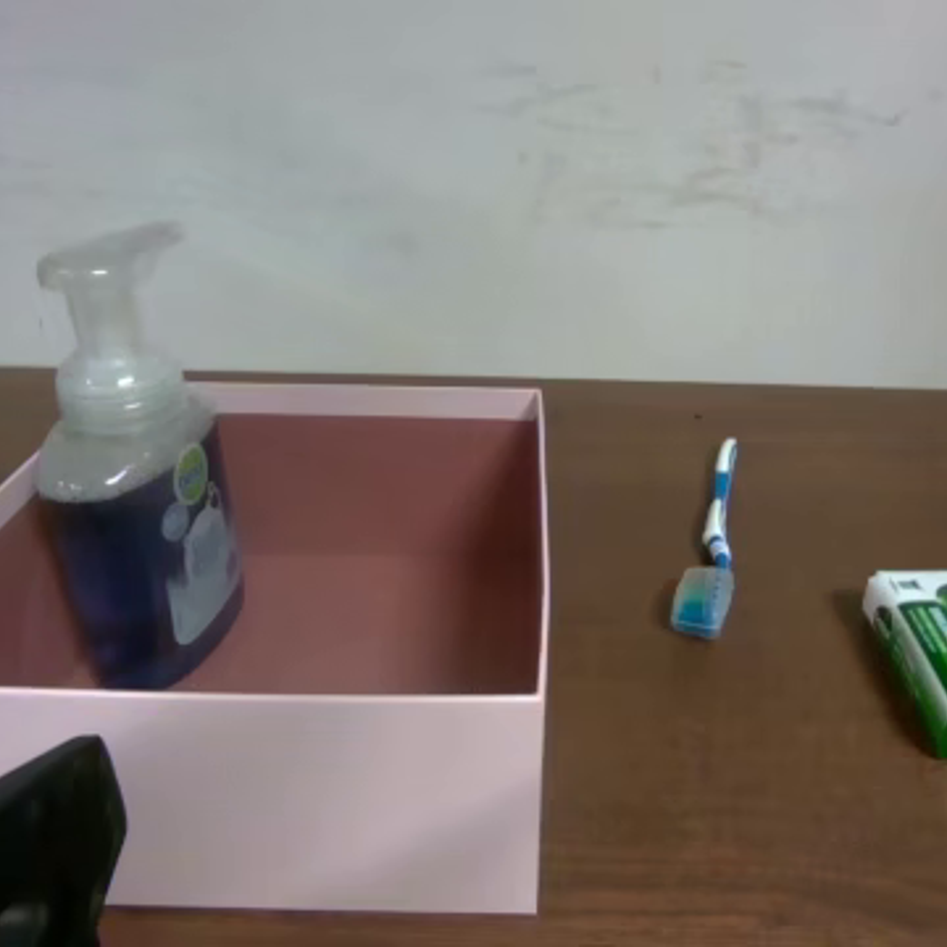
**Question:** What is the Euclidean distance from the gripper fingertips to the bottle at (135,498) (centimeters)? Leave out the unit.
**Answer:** 25

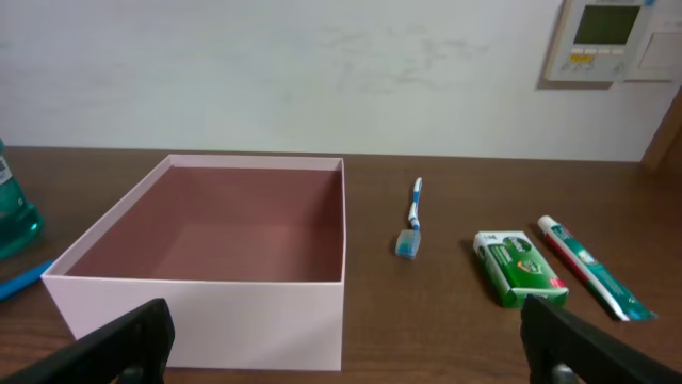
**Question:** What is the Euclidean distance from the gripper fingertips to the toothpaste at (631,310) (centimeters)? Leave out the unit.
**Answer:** 35

